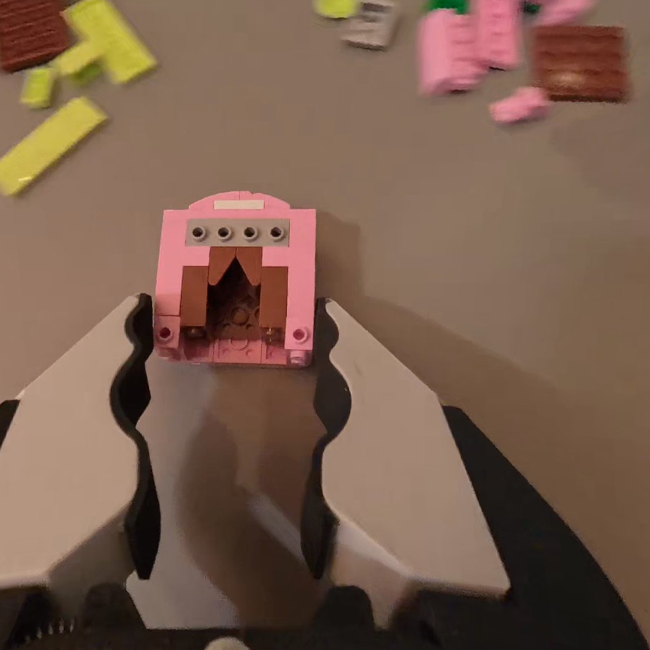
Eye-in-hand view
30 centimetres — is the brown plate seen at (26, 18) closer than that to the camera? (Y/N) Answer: Y
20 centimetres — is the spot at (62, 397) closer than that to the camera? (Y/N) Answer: Y
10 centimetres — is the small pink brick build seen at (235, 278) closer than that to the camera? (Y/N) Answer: N
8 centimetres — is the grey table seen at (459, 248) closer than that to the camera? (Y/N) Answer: N
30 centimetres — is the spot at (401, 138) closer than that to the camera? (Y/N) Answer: Y
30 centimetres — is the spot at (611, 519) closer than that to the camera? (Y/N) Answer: Y
